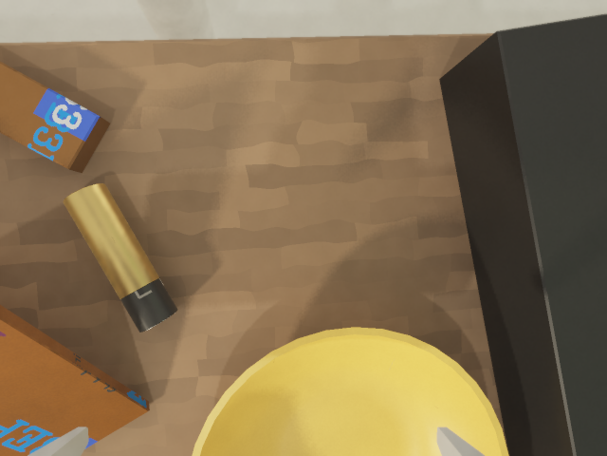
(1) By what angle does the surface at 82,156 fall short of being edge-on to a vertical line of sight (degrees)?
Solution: 1°
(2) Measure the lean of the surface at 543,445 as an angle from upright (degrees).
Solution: 0°
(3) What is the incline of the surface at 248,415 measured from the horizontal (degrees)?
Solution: 42°
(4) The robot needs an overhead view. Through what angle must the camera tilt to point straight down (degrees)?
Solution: 6°
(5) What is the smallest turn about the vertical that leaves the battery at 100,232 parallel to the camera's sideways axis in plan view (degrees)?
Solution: 61°
